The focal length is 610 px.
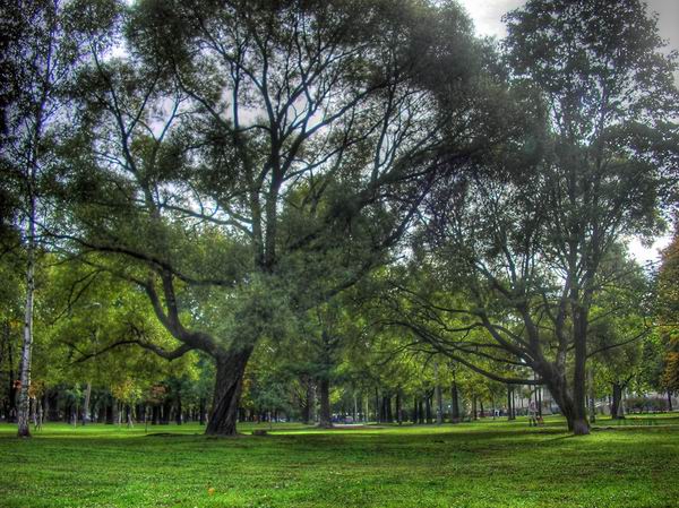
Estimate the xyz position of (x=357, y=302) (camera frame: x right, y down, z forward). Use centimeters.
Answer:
(81, 225, 2839)

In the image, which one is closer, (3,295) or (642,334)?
(3,295)

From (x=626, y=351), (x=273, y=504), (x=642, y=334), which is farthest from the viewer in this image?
(x=626, y=351)

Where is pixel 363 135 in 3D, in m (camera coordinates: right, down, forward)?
(1.15, -5.63, 29.14)

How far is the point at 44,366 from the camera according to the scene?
1310 inches

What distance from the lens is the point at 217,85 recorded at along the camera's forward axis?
29016 mm

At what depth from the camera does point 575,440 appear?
24.5 metres

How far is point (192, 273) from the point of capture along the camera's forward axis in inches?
947

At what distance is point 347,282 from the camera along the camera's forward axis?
80.8ft

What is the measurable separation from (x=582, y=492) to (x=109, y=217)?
19866 millimetres

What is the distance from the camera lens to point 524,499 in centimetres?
896

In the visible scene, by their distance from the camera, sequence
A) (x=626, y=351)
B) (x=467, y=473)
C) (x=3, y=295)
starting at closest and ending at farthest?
(x=467, y=473)
(x=3, y=295)
(x=626, y=351)

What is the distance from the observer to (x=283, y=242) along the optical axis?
24781 mm

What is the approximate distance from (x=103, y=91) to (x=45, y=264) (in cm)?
901

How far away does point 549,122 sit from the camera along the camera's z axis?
93.6 feet

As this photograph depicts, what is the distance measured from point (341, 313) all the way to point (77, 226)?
39.9 feet

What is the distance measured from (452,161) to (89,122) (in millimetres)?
15462

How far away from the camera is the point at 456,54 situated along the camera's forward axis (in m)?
25.0

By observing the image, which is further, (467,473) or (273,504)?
(467,473)

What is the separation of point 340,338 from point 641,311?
1434cm

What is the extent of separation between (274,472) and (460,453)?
780 cm

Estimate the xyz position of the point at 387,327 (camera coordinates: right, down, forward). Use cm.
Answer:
(248, 379, 3166)
